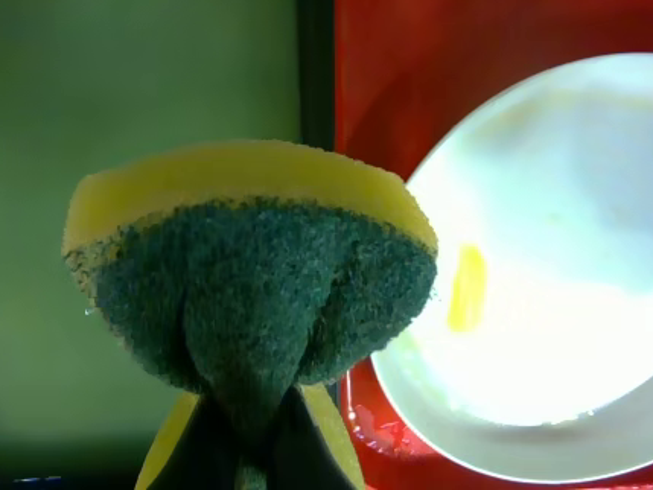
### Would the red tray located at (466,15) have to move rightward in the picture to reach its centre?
no

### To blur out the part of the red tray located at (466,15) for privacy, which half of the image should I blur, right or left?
right

